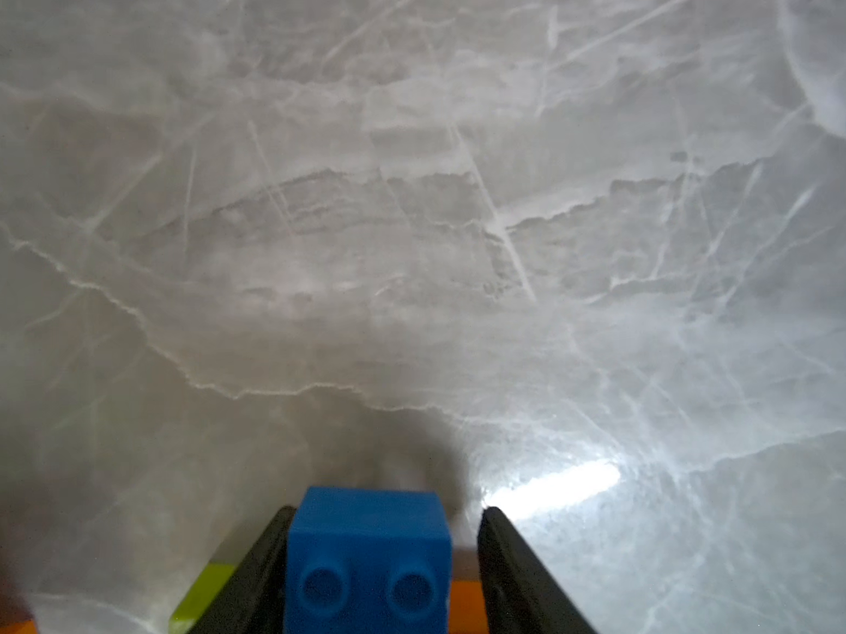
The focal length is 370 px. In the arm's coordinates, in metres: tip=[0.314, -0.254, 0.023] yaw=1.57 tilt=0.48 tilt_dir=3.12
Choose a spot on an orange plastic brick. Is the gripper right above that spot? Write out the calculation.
Orange plastic brick: pixel (465, 611)
Where the gripper would land: (389, 530)
Error right in the picture ≈ 0.021 m
Error up in the picture ≈ -0.023 m
Picture right, in the arm's axes = (cos(yaw), sin(yaw)) = (cos(1.57), sin(1.57)) = (0.001, 1.000)
Picture up, in the arm's axes = (-sin(yaw), cos(yaw)) = (-1.000, 0.001)
Move = error right × picture right + error up × picture up = 0.021 × (0.001, 1.000) + (-0.023) × (-1.000, 0.001) = (0.023, 0.021) m
Target = tip + move = (0.314, -0.254) + (0.023, 0.021) = (0.337, -0.233) m
Distance to move = √(0.023² + 0.021²) = 0.031 m
Lined up (within 0.02 m)? 0.031 ≥ 0.02, so no
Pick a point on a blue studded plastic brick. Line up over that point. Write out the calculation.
Blue studded plastic brick: pixel (369, 543)
Where the gripper would land: (389, 530)
Error right in the picture ≈ -0.004 m
Error up in the picture ≈ 0.011 m (measured parallel to the ground, though from here the point appears below the landing spot)
Picture right, in the arm's axes = (cos(yaw), sin(yaw)) = (cos(1.57), sin(1.57)) = (0.001, 1.000)
Picture up, in the arm's axes = (-sin(yaw), cos(yaw)) = (-1.000, 0.001)
Move = error right × picture right + error up × picture up = -0.004 × (0.001, 1.000) + 0.011 × (-1.000, 0.001) = (-0.011, -0.004) m
Target = tip + move = (0.314, -0.254) + (-0.011, -0.004) = (0.303, -0.258) m
Distance to move = √((-0.011)² + (-0.004)²) = 0.012 m
Lined up before the move (within 0.02 m)? 0.012 < 0.02, so yes
